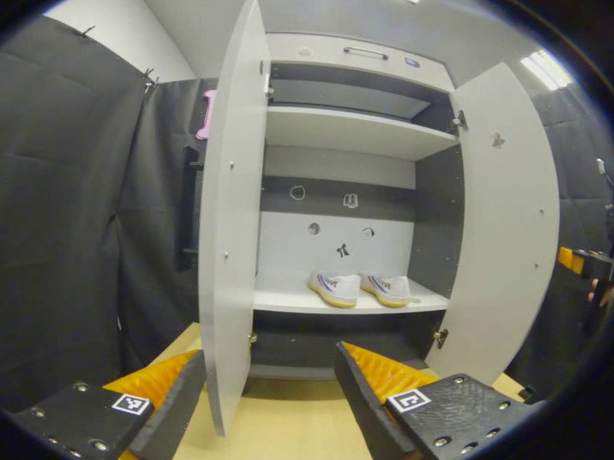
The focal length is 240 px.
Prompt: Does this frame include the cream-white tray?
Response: No

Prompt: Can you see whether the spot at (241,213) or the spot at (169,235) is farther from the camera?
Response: In this photo, of the spot at (241,213) and the spot at (169,235), the more distant one is the spot at (169,235).

